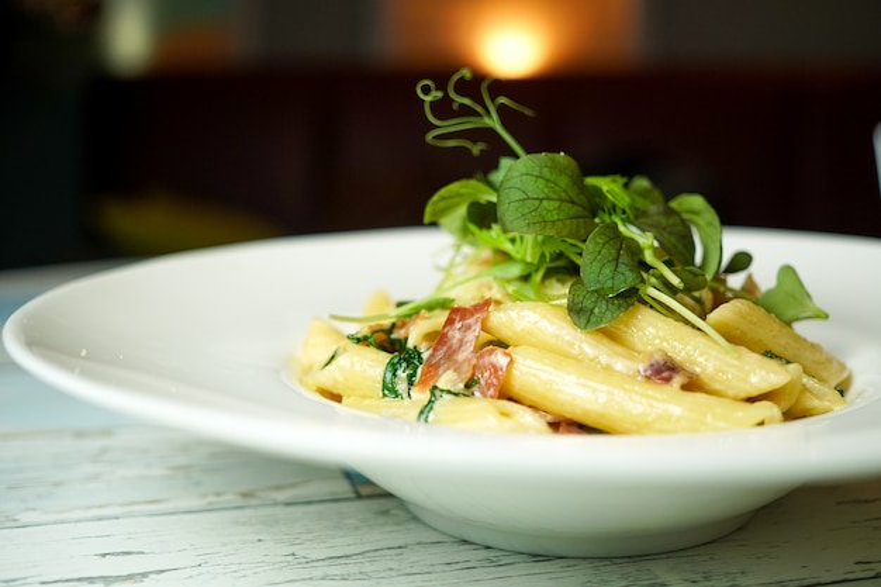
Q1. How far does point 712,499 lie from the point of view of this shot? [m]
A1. 0.269

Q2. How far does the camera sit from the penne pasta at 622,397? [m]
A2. 0.304

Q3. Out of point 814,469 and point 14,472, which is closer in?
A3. point 814,469

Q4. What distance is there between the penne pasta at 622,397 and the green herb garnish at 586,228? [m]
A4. 0.034

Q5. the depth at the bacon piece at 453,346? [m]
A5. 0.323

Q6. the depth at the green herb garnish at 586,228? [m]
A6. 0.320

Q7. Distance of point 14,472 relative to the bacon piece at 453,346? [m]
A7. 0.089

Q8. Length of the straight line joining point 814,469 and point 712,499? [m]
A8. 0.032

